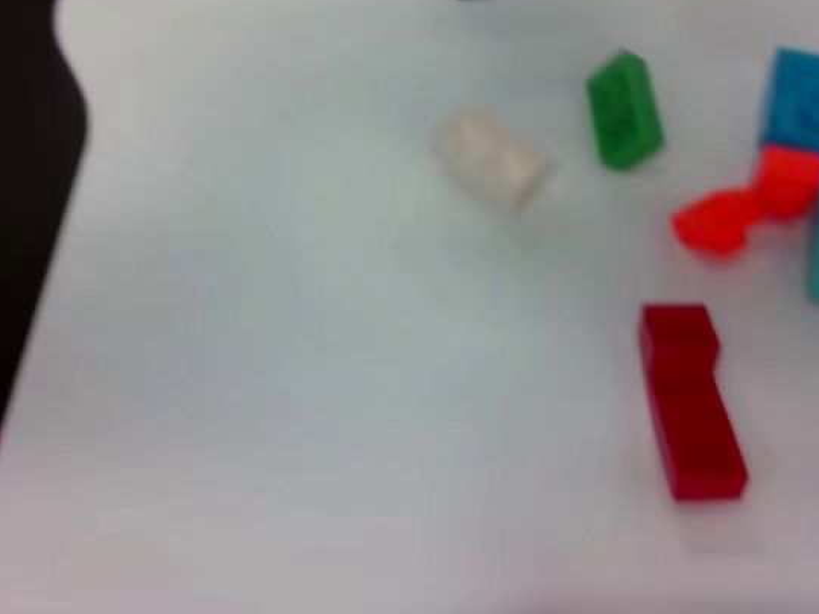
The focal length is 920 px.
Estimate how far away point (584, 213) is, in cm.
26.1
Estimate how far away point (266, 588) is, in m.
0.213
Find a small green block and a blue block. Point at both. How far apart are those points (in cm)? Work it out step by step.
Small green block: at (622, 93), depth: about 26.5 cm
Blue block: at (807, 108), depth: about 26.2 cm
Gap across the image: about 5.1 cm
Depth gap = 26.5 - 26.2 = 0.3 cm
Distance = sqrt(gap across the image^2 + depth gap^2) = sqrt(5.1^2 + 0.3^2) = 5.1 cm
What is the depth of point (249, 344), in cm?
24.7
